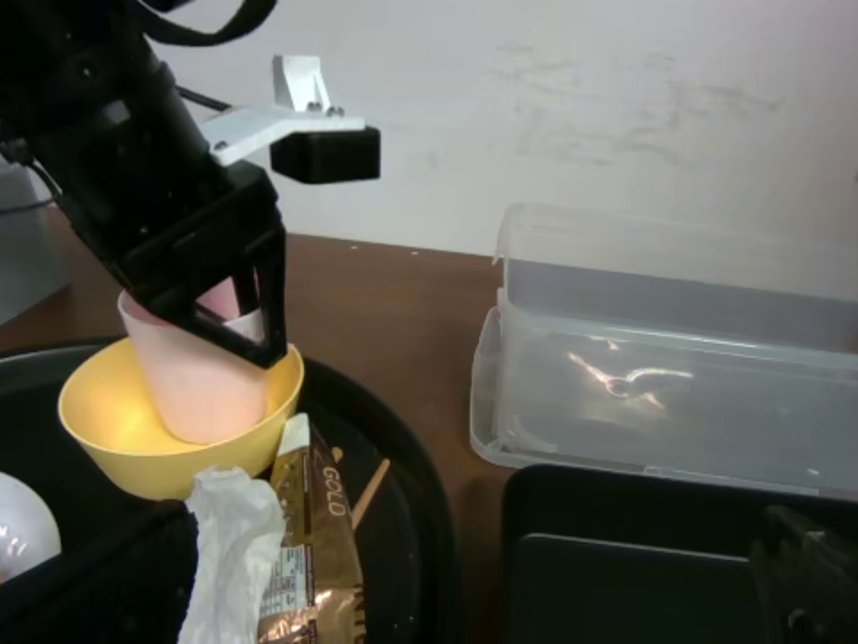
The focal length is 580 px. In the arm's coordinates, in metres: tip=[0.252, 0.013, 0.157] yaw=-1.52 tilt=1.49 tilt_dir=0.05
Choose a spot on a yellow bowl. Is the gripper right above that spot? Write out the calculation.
Yellow bowl: at (100, 421)
Where the gripper would land: below the image
Error right in the image ≈ -0.190 m
Error up in the image ≈ 0.178 m
Image right, in the arm's axes = (cos(yaw), sin(yaw)) = (cos(-1.52), sin(-1.52)) = (0.051, -0.999)
Image up, in the arm's axes = (-sin(yaw), cos(yaw)) = (0.999, 0.051)
Move = error right * image right + error up * image up = -0.190 * (0.051, -0.999) + 0.178 * (0.999, 0.051) = (0.168, 0.199) m
Target = tip + move = (0.252, 0.013) + (0.168, 0.199) = (0.420, 0.212) m
Distance to move = sqrt(0.168^2 + 0.199^2) = 0.260 m
Lined up (within 0.02 m)? 0.260 >= 0.02, so no
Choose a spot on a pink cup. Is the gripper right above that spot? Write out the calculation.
Pink cup: at (190, 387)
Where the gripper would land: below the image
Error right in the image ≈ -0.134 m
Error up in the image ≈ 0.173 m
Image right, in the arm's axes = (cos(yaw), sin(yaw)) = (cos(-1.52), sin(-1.52)) = (0.051, -0.999)
Image up, in the arm's axes = (-sin(yaw), cos(yaw)) = (0.999, 0.051)
Move = error right * image right + error up * image up = -0.134 * (0.051, -0.999) + 0.173 * (0.999, 0.051) = (0.166, 0.143) m
Target = tip + move = (0.252, 0.013) + (0.166, 0.143) = (0.418, 0.156) m
Distance to move = sqrt(0.166^2 + 0.143^2) = 0.219 m
Lined up (within 0.02 m)? 0.219 >= 0.02, so no
